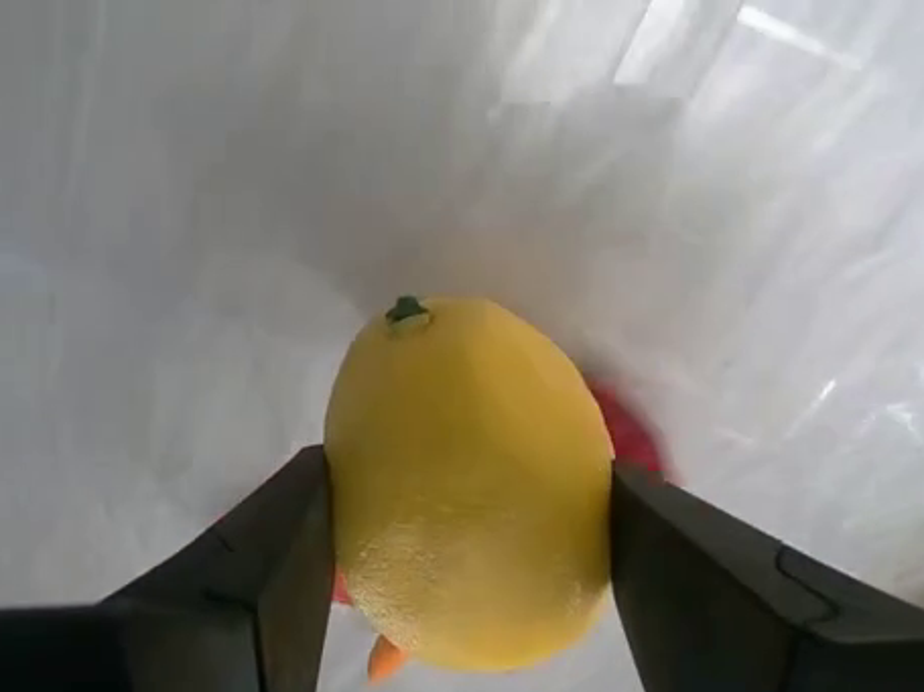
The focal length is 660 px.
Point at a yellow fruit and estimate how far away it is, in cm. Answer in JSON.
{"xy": [468, 443], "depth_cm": 8.8}
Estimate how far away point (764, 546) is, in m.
0.07
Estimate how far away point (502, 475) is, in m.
0.09
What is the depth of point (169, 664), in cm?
4.2
